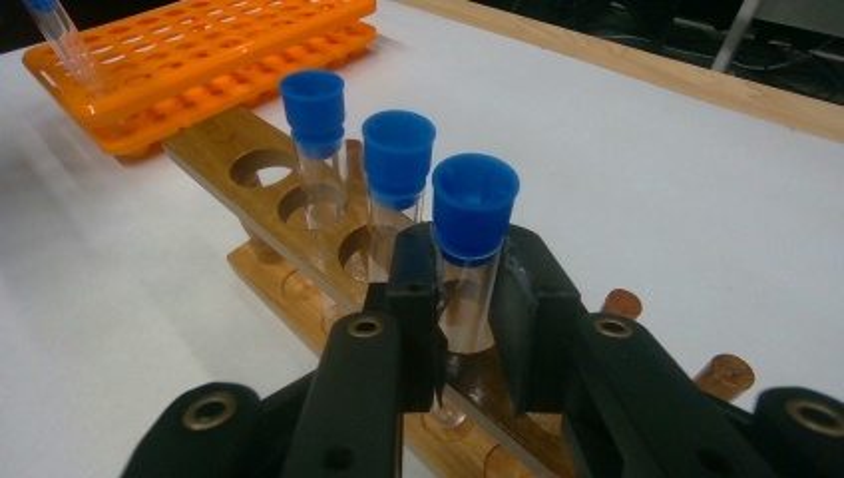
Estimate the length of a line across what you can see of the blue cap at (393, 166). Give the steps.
Actual span ≈ 1.8 cm
Edges: (388, 206), (401, 112)
Span in the image = √((401 − 388)² + (206 − 112)²) = 95 px
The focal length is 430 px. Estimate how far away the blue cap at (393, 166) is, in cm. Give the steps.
Distance = focal length × actual span / span in the image = 430 × 1.8 / 95 = 8.1 cm
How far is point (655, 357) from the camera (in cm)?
6.2
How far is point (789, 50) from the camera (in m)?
1.641
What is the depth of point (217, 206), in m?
0.265
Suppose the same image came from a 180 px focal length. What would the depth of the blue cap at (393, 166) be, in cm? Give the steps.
Distance = focal length × actual span / span in the image = 180 × 1.8 / 95 = 3.4 cm
